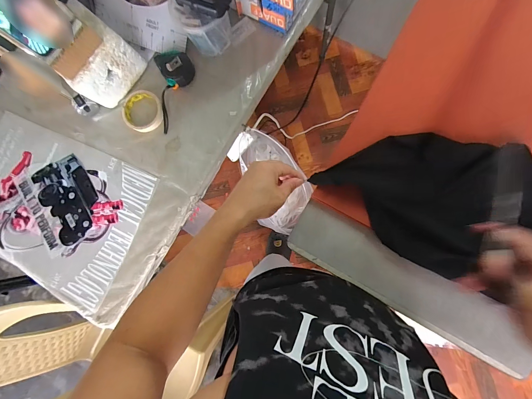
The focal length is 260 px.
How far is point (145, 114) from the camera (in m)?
0.594
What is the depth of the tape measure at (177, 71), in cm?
58.9
